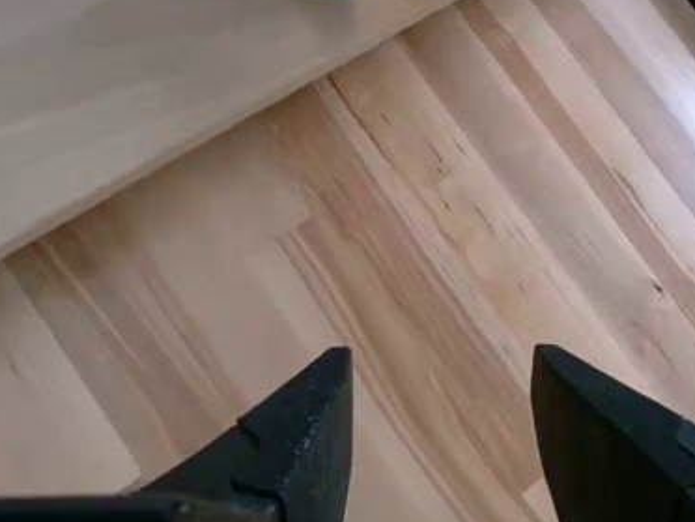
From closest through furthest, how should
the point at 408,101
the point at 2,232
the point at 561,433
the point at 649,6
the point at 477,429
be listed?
the point at 561,433, the point at 2,232, the point at 477,429, the point at 408,101, the point at 649,6

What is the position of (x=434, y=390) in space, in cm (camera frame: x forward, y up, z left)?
(29.4, -6.3, -4.3)

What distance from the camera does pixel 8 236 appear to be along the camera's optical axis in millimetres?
239

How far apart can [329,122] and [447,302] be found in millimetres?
111

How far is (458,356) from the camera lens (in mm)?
299

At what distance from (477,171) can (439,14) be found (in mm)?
94

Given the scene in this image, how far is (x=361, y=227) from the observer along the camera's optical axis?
0.308 metres

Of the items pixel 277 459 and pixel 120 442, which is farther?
pixel 120 442

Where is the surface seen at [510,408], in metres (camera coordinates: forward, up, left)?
(0.297, -0.074, -0.082)

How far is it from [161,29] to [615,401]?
25.0 cm

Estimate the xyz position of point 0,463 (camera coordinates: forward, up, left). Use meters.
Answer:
(0.262, -0.084, 0.144)

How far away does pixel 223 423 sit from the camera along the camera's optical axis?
27.7 centimetres

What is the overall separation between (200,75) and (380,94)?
10.1 cm

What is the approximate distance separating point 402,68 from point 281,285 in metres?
0.137

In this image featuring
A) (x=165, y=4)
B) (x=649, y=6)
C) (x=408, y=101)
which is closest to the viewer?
(x=165, y=4)

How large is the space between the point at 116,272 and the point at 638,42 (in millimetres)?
322

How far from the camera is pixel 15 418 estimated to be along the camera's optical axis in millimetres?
267

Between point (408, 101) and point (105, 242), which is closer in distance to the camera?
point (105, 242)

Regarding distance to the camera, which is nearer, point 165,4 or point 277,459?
point 277,459

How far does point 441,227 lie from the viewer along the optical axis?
314mm

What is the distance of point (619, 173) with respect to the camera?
335 millimetres

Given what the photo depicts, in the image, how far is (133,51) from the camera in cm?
26.3

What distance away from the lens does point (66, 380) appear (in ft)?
0.894
